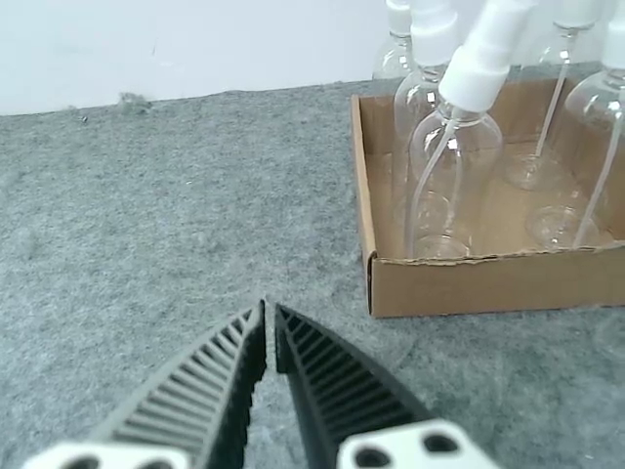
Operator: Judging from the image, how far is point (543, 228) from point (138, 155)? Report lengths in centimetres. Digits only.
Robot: 34.2
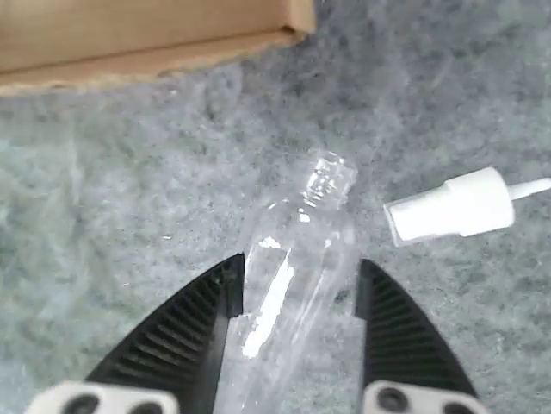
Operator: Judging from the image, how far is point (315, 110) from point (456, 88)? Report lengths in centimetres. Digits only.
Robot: 5.1
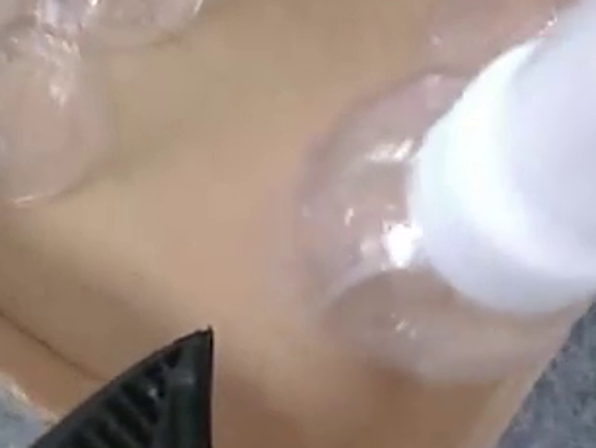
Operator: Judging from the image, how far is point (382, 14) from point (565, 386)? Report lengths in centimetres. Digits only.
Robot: 10.8
